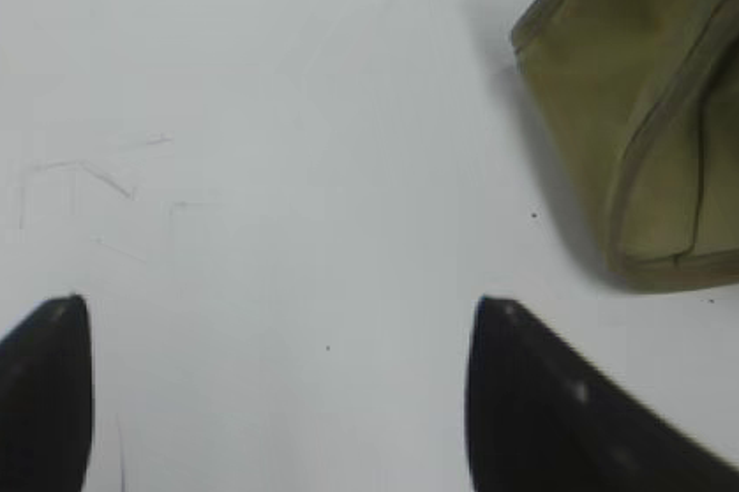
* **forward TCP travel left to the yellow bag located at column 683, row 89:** 161 mm.
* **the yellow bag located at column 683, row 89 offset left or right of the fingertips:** 129 mm to the right.
